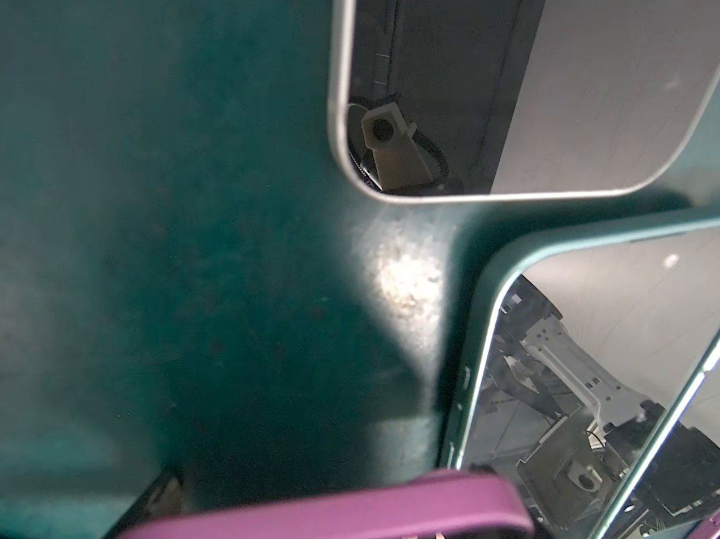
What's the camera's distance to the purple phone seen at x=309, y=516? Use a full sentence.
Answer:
From the viewpoint of this photo, the purple phone seen at x=309, y=516 is 58 mm away.
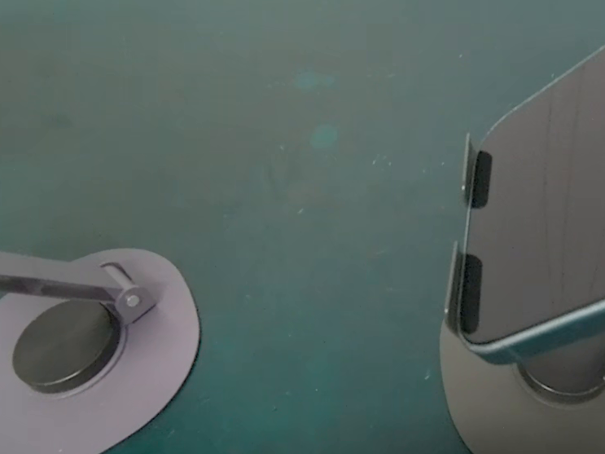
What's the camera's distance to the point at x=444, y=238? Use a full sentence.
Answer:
From the viewpoint of this photo, the point at x=444, y=238 is 210 mm away.
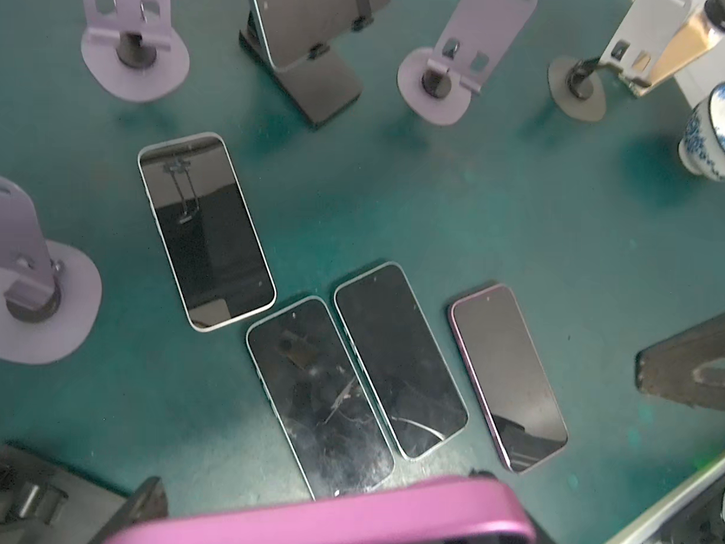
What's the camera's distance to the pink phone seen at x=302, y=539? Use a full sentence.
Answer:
From the viewpoint of this photo, the pink phone seen at x=302, y=539 is 55 mm away.
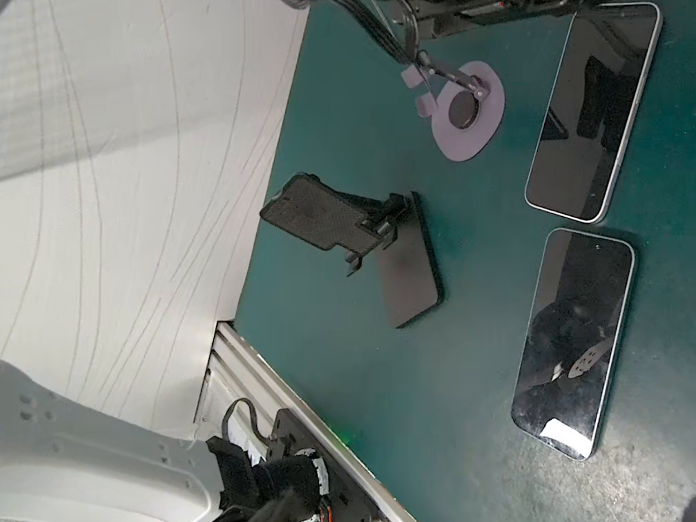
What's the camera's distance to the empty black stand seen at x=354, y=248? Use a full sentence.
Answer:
From the viewpoint of this photo, the empty black stand seen at x=354, y=248 is 445 mm away.
